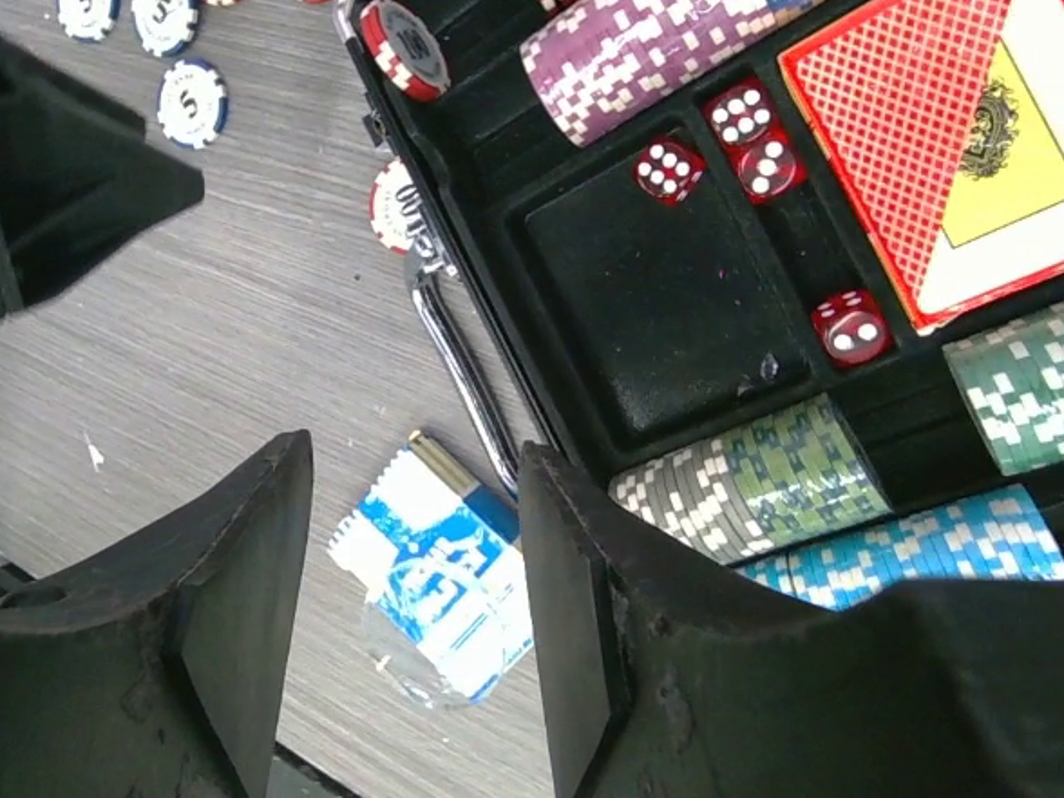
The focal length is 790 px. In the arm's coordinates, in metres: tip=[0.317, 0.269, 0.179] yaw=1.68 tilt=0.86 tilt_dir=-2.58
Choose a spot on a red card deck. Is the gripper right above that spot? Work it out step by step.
Red card deck: pixel (985, 120)
Where the gripper would land: (611, 360)
Error right in the picture: about 0.105 m
Error up in the picture: about 0.075 m
Picture right, in the arm's axes = (cos(yaw), sin(yaw)) = (cos(1.68), sin(1.68)) = (-0.109, 0.994)
Picture up, in the arm's axes = (-sin(yaw), cos(yaw)) = (-0.994, -0.109)
Move = error right * picture right + error up * picture up = 0.105 * (-0.109, 0.994) + 0.075 * (-0.994, -0.109) = (-0.086, 0.096) m
Goal = tip + move = (0.317, 0.269) + (-0.086, 0.096) = (0.231, 0.365) m
Length of the move = sqrt((-0.086)^2 + 0.096^2) = 0.129 m
Lined up (within 0.02 m)? 0.129 >= 0.02, so no
